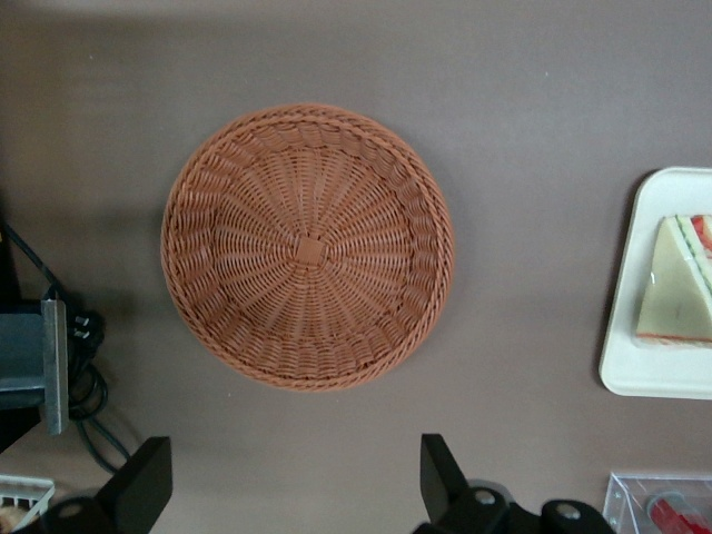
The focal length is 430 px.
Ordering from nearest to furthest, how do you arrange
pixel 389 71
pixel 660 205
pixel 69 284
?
pixel 389 71, pixel 660 205, pixel 69 284

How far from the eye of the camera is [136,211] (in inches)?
18.68

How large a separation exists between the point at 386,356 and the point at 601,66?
1.200 ft

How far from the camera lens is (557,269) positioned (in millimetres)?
485

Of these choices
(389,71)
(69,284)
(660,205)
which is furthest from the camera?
(69,284)

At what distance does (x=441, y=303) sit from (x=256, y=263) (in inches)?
7.96

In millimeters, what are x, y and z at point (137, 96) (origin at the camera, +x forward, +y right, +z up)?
(444, -230, 183)

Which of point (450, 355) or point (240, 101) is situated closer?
point (240, 101)

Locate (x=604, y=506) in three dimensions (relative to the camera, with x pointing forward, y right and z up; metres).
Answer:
(0.567, 0.324, -0.309)

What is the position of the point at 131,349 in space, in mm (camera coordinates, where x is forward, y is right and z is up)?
(519, -275, -93)

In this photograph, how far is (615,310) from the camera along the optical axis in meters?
0.490

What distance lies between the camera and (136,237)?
1.582 ft

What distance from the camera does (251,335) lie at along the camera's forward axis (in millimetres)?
486

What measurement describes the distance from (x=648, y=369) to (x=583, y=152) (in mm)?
272

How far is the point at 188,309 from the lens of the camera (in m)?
0.449

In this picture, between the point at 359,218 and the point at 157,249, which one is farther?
the point at 157,249

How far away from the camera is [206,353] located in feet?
1.699

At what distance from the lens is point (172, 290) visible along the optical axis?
0.442 m

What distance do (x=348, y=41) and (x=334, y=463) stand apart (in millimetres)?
494

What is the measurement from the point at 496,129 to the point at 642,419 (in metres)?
0.402

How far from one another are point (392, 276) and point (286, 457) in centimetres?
28.1

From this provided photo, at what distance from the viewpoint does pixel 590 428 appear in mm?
537

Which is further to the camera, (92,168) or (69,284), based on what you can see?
(69,284)
